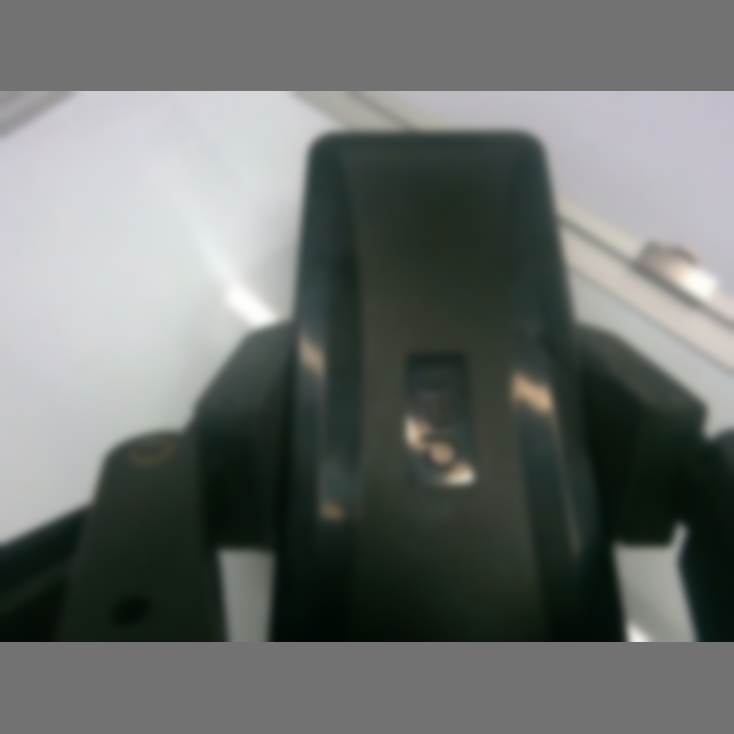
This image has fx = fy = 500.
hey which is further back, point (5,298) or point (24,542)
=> point (5,298)
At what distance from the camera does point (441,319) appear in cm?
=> approximately 8.5 centimeters
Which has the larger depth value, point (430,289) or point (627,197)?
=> point (627,197)
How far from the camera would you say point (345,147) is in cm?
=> approximately 10.1 centimeters
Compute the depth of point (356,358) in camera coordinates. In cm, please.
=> approximately 8.3 centimeters
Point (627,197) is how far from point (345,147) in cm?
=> approximately 8.6 centimeters
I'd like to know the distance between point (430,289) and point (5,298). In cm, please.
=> approximately 10.3 centimeters
